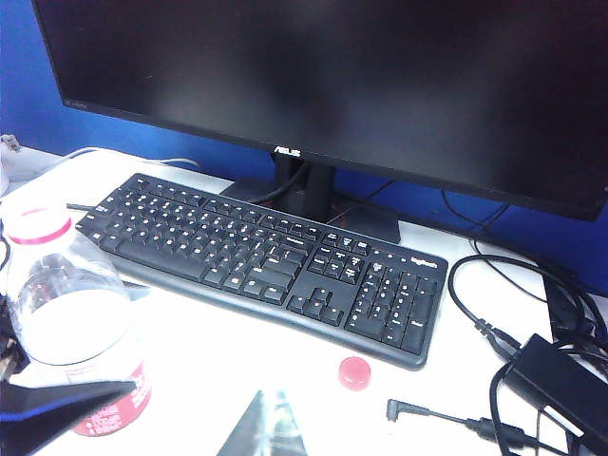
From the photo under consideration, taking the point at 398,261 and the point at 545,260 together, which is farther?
the point at 545,260

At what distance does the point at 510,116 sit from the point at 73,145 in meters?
0.731

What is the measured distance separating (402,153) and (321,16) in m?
0.148

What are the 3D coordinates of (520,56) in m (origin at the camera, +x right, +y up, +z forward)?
(0.170, 0.137, 0.350)

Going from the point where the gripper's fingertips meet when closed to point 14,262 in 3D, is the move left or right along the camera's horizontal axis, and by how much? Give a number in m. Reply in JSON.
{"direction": "left", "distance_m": 0.149}

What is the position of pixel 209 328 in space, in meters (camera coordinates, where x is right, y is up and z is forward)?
(-0.105, -0.106, 0.452)

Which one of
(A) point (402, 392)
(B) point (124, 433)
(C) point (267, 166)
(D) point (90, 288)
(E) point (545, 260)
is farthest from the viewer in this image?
(C) point (267, 166)

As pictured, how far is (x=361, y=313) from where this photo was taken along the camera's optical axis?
0.450 metres

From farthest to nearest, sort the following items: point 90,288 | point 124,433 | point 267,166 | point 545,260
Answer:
point 267,166 > point 545,260 > point 124,433 > point 90,288

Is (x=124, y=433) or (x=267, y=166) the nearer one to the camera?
(x=124, y=433)

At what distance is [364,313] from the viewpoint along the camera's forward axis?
1.477 feet

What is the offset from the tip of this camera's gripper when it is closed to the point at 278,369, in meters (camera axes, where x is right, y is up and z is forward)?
(-0.021, -0.100, 0.321)

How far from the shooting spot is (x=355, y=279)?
0.482 meters

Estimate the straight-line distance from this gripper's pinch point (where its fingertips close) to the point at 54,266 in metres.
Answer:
0.190

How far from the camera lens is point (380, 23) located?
37.1cm

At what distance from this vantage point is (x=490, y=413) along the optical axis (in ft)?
1.280

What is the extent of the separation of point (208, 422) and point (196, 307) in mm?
135

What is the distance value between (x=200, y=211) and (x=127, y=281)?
12.2cm

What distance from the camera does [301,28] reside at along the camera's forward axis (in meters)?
0.395

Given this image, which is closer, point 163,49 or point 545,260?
point 163,49

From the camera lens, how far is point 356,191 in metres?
0.643

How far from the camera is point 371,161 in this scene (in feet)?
1.482

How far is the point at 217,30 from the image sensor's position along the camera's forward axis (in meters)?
0.425

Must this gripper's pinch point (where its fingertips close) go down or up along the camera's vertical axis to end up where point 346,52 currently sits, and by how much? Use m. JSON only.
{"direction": "up", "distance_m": 0.196}

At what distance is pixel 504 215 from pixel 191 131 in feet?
1.388

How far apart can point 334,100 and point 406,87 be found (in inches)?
2.76

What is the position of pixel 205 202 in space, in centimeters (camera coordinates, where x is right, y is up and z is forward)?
(-13.7, 3.1, 57.0)
